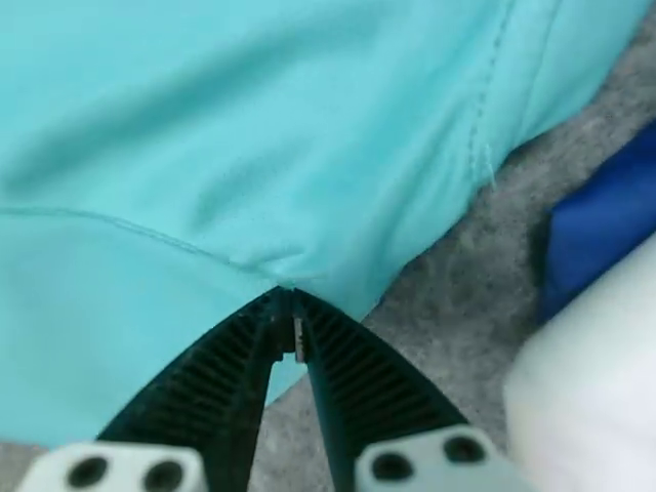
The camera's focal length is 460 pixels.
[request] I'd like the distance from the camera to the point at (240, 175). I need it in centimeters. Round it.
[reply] about 12 centimeters
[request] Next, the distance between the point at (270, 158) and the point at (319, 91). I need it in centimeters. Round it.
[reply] about 2 centimeters
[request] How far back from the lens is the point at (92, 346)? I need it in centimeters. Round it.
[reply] about 14 centimeters
